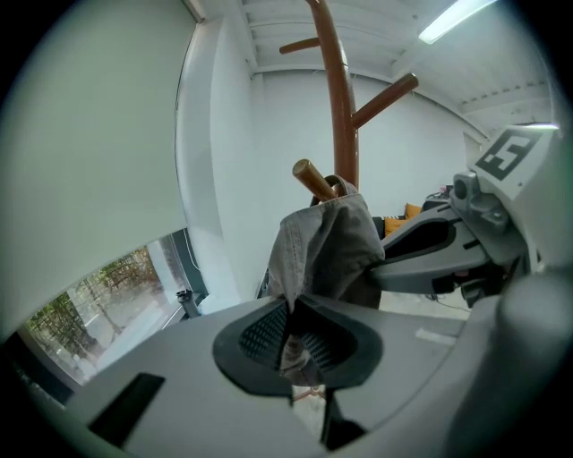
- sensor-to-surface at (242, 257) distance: 100 cm.
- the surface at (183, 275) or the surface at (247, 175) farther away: The surface at (247, 175).
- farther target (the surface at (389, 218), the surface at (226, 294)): The surface at (389, 218).
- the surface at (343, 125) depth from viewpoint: 13 cm.
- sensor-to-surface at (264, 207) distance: 177 cm.
